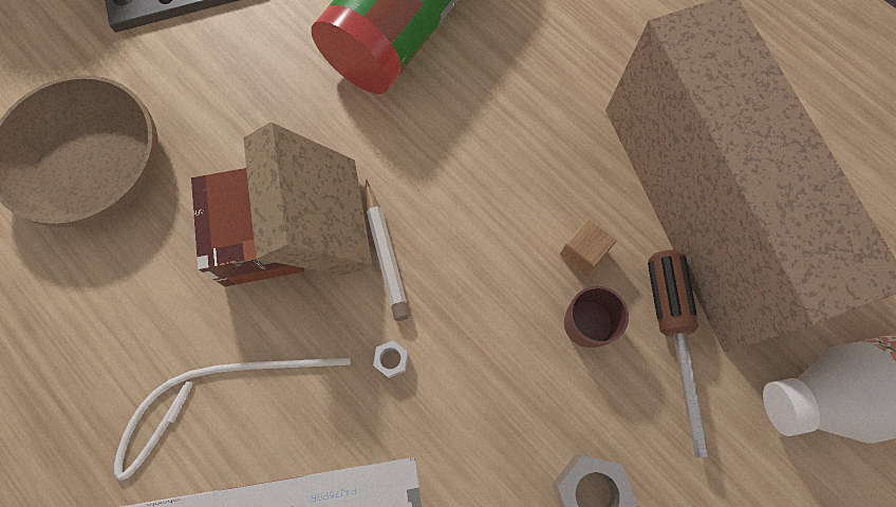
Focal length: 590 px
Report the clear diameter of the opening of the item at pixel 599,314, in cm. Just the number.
3.1
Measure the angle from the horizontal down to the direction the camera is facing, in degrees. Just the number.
73
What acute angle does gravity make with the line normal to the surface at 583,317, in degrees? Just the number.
0
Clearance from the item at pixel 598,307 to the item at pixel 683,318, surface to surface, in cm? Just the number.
2.3
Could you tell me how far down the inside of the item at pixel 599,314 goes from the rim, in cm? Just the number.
2.8
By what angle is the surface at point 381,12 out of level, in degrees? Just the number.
23
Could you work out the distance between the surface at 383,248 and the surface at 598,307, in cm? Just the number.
14.3
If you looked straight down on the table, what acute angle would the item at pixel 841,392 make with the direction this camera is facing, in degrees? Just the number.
79
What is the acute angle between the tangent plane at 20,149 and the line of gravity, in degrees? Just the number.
36
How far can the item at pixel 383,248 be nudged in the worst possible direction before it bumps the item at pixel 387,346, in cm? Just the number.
1.3
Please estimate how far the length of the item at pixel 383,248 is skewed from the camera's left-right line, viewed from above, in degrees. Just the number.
74
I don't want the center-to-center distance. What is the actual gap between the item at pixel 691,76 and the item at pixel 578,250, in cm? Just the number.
4.1
